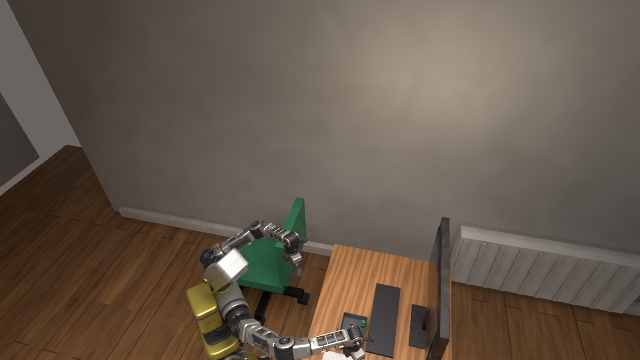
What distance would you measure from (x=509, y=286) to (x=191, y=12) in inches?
120.19

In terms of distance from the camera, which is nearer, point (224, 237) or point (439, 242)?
point (439, 242)

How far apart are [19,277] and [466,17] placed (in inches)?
159.31

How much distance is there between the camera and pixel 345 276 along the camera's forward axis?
2449mm

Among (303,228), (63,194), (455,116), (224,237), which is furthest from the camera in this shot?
(63,194)

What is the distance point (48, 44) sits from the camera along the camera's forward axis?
9.174 ft

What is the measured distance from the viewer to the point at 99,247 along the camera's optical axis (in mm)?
3613

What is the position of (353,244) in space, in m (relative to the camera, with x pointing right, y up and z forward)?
(0.296, -0.569, 3.382)

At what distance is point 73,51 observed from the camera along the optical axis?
2781 mm

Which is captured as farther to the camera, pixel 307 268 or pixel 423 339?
pixel 307 268

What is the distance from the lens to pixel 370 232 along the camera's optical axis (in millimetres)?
3229

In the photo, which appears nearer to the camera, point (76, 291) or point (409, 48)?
point (409, 48)

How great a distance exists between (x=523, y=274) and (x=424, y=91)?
1.677 meters

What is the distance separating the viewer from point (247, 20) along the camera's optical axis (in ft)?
7.566

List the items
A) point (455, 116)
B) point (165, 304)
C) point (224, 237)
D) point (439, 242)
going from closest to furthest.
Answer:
point (439, 242), point (455, 116), point (165, 304), point (224, 237)

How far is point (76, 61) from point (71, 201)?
188.8 cm

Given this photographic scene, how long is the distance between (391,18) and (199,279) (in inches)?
101.34

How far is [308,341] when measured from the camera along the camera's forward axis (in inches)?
60.40

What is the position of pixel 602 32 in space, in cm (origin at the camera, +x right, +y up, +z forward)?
(139.6, 72.9, 189.4)

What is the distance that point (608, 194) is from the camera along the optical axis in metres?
2.453

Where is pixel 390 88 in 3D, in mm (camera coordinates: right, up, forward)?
(434, 563, 2358)

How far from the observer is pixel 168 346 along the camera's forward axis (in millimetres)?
2876

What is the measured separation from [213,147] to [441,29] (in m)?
1.878
